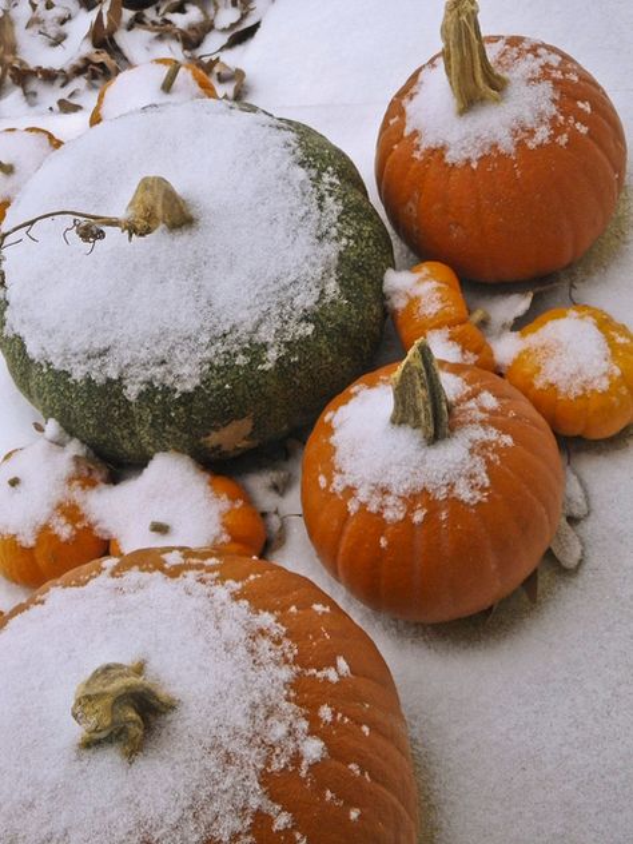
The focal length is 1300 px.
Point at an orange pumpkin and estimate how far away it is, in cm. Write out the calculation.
Pixel: (430, 488)
Opposite edges: (379, 370), (484, 608)
Apparent size = √((484 - 379)² + (608 - 370)²) = 260 px
Actual size ≈ 20.6 cm
Distance from the camera = focal length · actual size / apparent size = 1300 · 20.6 / 260 = 103.0 cm
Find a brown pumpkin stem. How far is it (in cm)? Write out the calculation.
Pixel: (421, 394)
Opposite edges: (414, 343), (429, 444)
Apparent size = √((429 - 414)² + (444 - 343)²) = 102 px
Actual size ≈ 7.8 cm
Distance from the camera = focal length · actual size / apparent size = 1300 · 7.8 / 102 = 99.4 cm
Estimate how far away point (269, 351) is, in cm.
113.6
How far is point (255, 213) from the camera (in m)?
1.171
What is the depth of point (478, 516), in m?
1.012
